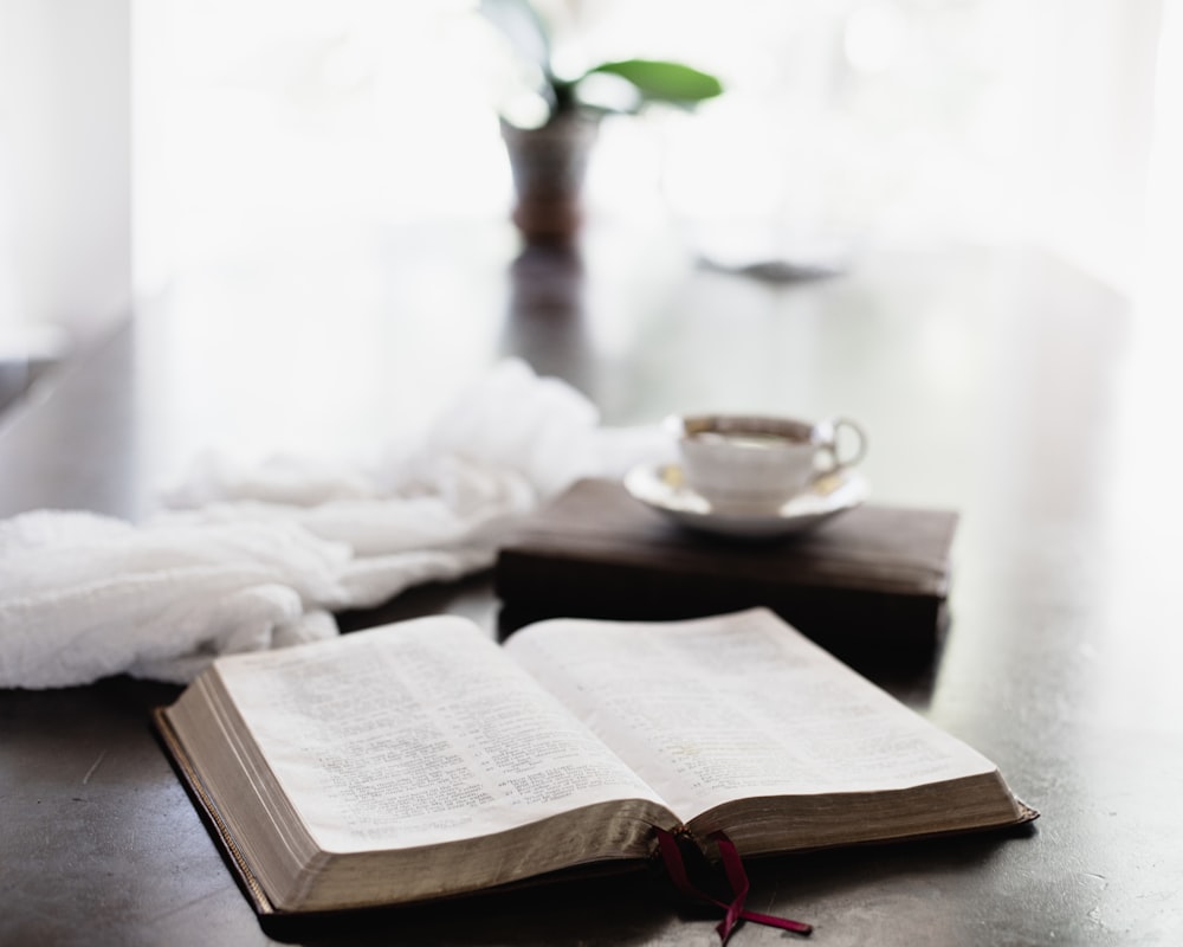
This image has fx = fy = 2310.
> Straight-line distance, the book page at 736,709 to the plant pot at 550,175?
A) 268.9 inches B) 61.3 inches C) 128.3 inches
B
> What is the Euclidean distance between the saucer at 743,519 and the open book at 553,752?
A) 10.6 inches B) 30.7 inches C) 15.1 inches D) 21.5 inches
A
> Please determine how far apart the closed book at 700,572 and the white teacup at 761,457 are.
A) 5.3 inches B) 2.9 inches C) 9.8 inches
B
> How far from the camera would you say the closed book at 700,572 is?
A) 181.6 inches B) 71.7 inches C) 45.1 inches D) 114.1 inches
C
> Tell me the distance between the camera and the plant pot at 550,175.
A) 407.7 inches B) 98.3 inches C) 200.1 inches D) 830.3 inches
B
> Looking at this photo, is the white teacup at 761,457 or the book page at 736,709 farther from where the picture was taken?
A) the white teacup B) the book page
A
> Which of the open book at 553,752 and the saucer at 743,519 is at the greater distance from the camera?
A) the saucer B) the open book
A
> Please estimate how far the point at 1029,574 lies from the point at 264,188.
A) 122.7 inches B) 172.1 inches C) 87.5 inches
C
